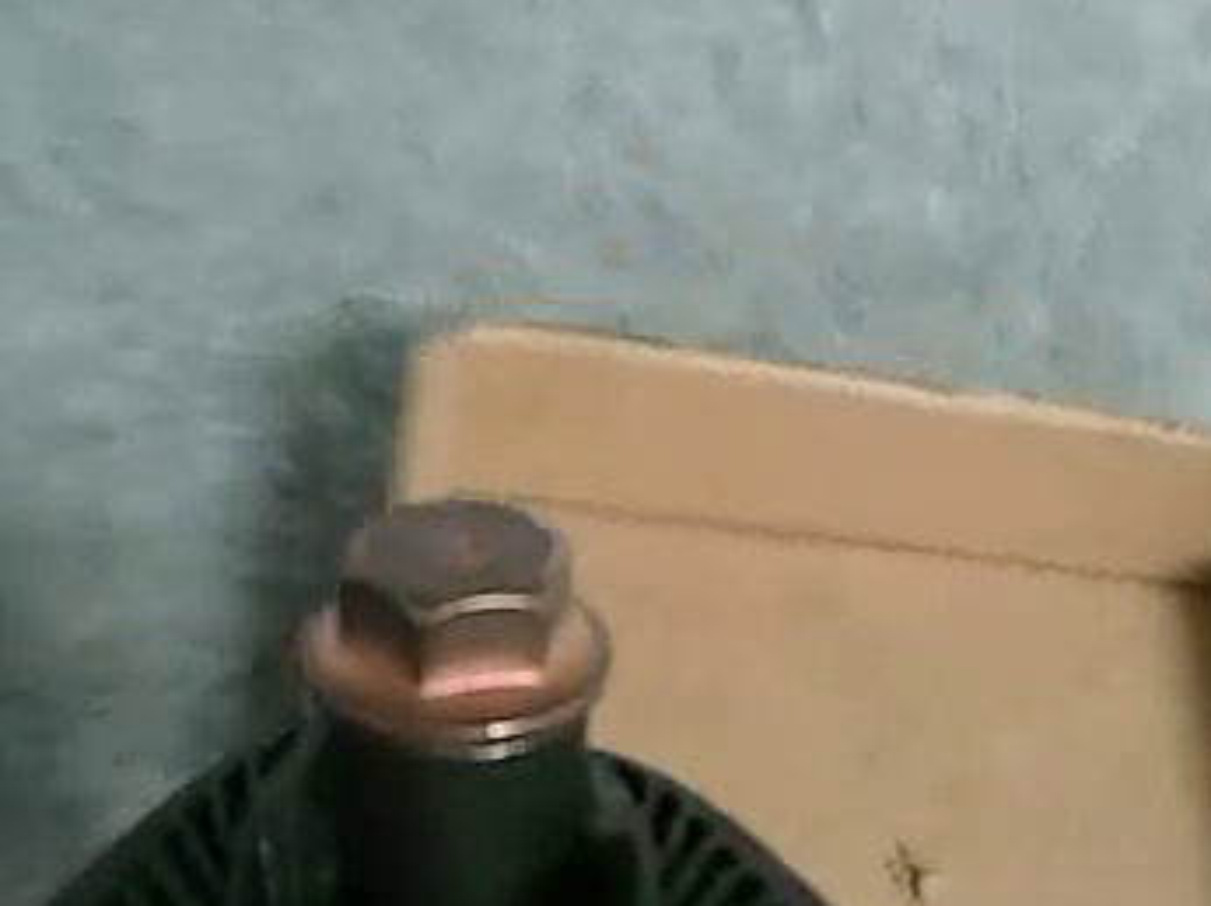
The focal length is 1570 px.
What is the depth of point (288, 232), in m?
0.28
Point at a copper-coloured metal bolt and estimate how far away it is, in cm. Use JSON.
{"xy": [453, 645], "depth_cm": 10.2}
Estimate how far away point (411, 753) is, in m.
0.10
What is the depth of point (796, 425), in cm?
23.8
